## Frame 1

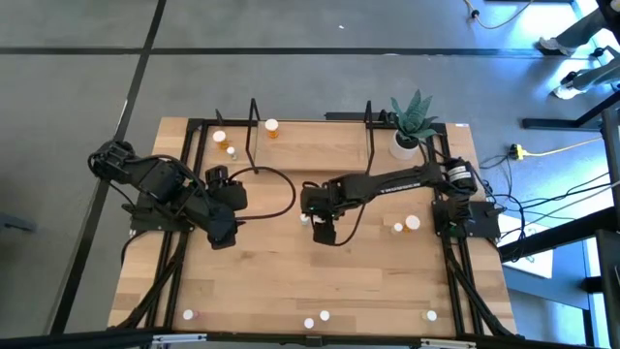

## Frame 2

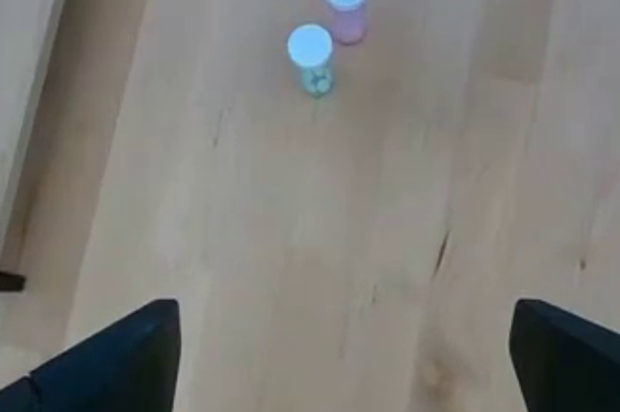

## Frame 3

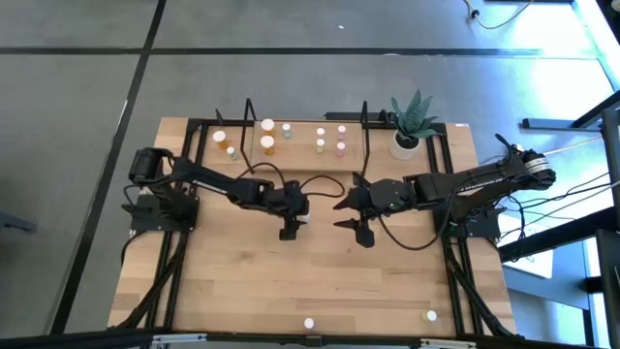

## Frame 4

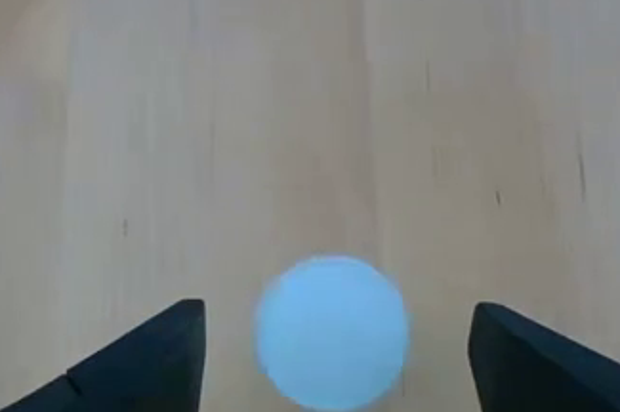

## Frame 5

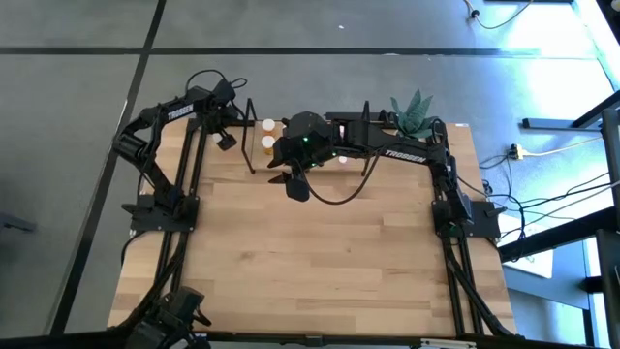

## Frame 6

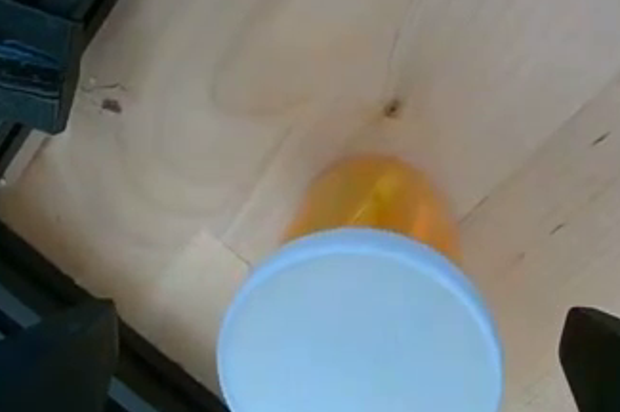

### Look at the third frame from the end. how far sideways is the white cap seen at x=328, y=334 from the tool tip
3 millimeters to the left

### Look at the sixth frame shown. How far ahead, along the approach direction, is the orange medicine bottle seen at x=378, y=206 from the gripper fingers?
35 millimeters

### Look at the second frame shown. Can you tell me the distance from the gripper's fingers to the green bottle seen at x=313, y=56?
287 millimeters

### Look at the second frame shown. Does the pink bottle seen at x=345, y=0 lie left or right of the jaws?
right

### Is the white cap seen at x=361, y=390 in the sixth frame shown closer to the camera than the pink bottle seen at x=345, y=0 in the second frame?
yep

